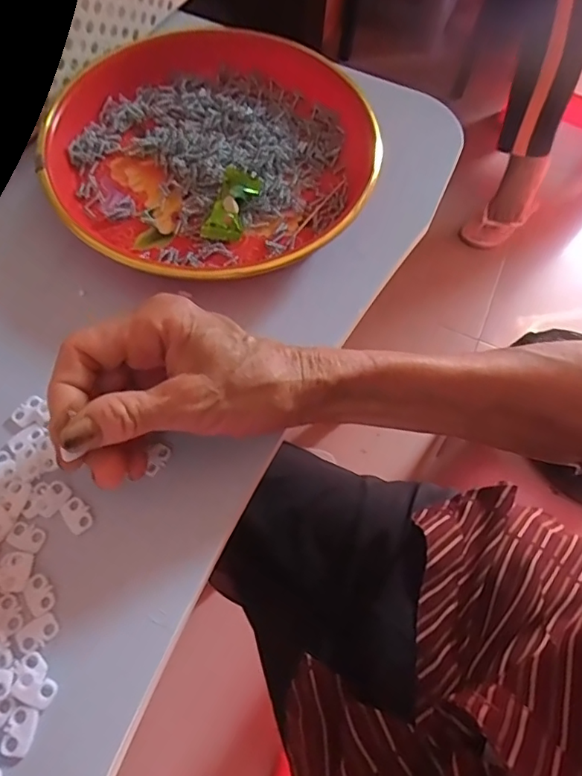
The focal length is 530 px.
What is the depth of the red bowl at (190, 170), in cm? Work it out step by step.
Edges: (37, 154), (382, 154)
True size ≈ 23.7 cm
Size in the image = 382 - 37 = 345 px
Distance from the camera = focal length * true size / size in the image = 530 * 23.7 / 345 = 36.4 cm
